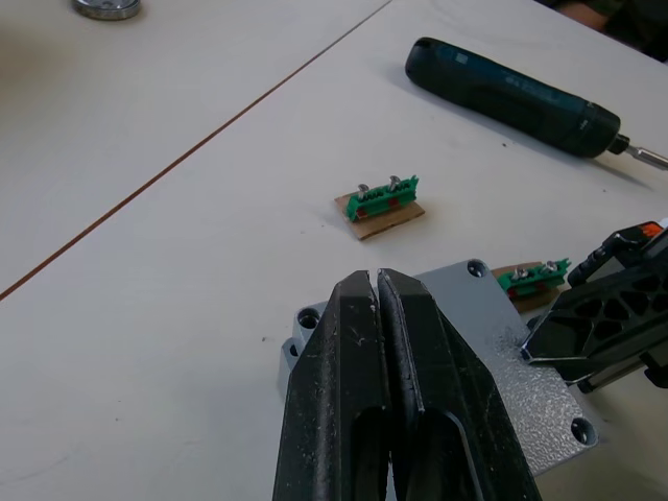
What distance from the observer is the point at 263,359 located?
0.594ft

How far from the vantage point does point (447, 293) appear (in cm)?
14.0

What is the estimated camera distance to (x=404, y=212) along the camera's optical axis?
0.808ft

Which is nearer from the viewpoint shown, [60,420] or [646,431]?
[60,420]

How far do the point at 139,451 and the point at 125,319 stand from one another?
5.5 cm

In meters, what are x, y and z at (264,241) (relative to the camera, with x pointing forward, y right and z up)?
(0.217, -0.037, 0.004)

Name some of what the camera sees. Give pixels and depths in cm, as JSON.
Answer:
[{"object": "lid", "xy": [521, 360], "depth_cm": 12.5}]

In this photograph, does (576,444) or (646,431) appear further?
(646,431)

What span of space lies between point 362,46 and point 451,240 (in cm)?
20.3

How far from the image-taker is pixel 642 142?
37.0 cm

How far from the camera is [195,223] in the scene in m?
0.213

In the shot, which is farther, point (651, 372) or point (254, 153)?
point (254, 153)

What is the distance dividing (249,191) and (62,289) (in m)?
0.103

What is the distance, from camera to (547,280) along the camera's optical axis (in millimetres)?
225

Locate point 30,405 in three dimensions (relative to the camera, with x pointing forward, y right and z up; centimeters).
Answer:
(15.1, -11.3, -5.8)

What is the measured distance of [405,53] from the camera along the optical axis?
0.360m

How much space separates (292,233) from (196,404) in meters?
0.099

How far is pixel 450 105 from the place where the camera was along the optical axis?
0.331 metres
